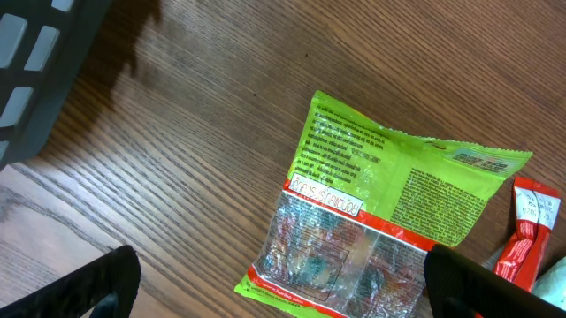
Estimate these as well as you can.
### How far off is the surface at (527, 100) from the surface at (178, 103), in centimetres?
About 25.1 centimetres

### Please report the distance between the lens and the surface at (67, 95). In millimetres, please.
About 210 millimetres

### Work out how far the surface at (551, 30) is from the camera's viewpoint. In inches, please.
About 7.7 inches

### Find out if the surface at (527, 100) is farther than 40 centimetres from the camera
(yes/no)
No

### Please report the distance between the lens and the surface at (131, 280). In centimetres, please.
About 9.2 centimetres

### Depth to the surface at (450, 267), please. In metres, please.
About 0.080 metres

